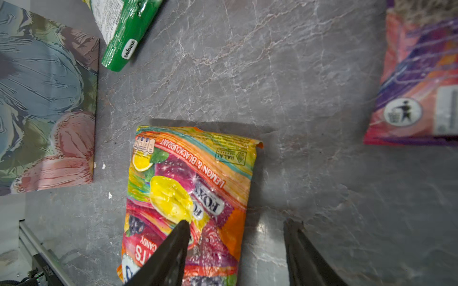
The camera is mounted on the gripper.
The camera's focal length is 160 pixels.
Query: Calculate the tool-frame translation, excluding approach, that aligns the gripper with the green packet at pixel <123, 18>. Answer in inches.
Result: Left: 4 in, up: 4 in
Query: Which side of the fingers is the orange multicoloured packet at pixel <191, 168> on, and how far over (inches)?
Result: Left: 1 in
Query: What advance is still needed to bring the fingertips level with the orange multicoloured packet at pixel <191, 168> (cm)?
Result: Roughly 3 cm
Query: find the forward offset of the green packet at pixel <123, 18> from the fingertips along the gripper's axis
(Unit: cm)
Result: Roughly 13 cm
